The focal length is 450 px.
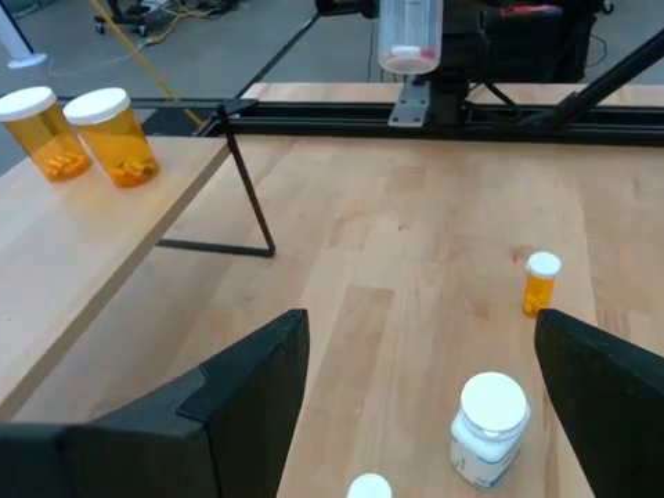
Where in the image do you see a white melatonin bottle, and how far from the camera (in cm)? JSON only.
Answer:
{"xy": [490, 429], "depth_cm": 24.9}

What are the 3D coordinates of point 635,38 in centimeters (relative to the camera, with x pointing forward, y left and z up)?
(254.3, -185.4, 129.3)

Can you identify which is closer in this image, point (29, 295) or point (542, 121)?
point (29, 295)

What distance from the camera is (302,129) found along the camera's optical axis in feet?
2.254

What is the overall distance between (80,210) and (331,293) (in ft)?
0.735

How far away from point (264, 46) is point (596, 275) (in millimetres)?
3390

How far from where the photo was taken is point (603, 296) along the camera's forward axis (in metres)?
0.387

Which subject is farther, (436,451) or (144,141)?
(144,141)

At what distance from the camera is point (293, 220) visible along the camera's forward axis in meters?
0.549

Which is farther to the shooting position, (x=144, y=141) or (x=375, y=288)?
(x=375, y=288)

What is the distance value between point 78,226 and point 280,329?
12.49 inches

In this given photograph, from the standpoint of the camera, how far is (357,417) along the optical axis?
1.162 ft

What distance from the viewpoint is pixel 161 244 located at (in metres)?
0.558

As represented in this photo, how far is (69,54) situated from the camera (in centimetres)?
380.7

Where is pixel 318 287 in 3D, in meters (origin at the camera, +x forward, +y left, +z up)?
(0.463, 0.012, -0.039)

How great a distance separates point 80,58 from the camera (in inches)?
146.44

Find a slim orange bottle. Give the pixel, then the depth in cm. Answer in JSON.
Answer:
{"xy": [541, 284], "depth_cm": 35.7}

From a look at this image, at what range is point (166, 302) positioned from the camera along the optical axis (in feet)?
1.601
